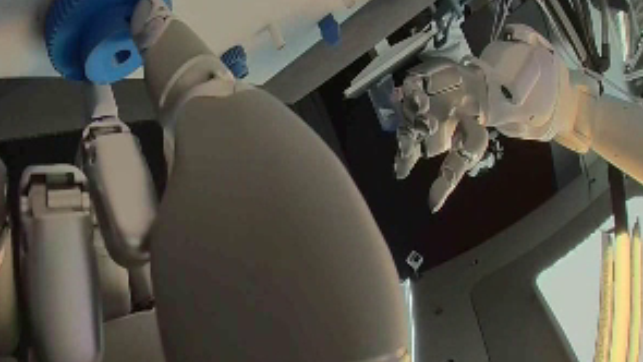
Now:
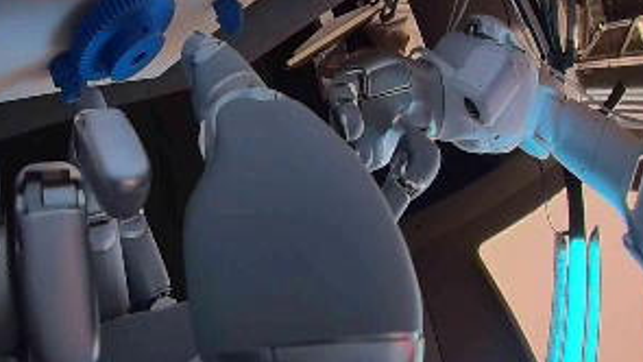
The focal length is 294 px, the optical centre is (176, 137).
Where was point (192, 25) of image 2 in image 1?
[302, 40]
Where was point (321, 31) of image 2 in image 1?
[378, 60]
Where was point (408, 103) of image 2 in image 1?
[461, 97]
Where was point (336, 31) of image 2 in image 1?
[393, 60]
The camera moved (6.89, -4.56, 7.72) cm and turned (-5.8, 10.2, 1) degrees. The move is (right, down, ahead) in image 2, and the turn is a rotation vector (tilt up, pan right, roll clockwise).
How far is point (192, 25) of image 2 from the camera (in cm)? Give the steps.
Same point in image 1: (302, 40)
Lens distortion: too large to triangulate
Depth by eye ≈ 23.3 cm
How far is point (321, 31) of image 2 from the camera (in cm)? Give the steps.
Same point in image 1: (378, 60)
Lens distortion: too large to triangulate
Depth by eye ≈ 139.8 cm
